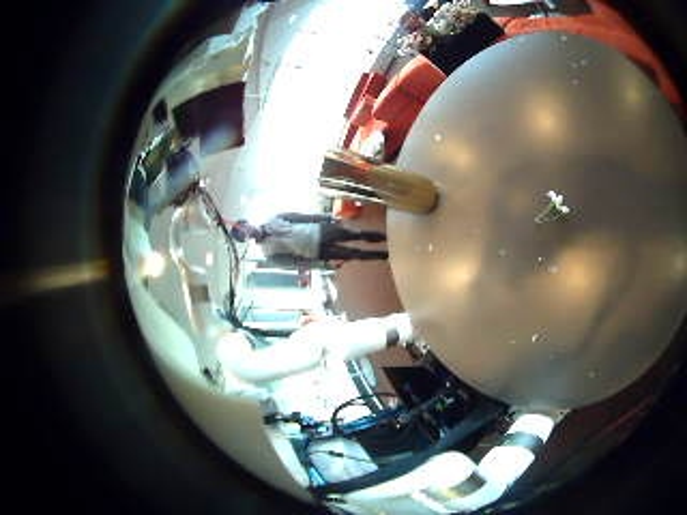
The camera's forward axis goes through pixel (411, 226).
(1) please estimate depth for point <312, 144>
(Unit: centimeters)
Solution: About 382.7 centimeters
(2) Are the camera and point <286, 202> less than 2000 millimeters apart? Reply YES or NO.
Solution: NO
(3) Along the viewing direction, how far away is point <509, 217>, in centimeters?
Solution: About 25.8 centimeters
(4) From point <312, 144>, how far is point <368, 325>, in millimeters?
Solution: About 5108 millimeters
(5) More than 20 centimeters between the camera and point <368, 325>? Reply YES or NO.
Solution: YES
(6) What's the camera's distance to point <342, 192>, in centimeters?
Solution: About 29.4 centimeters
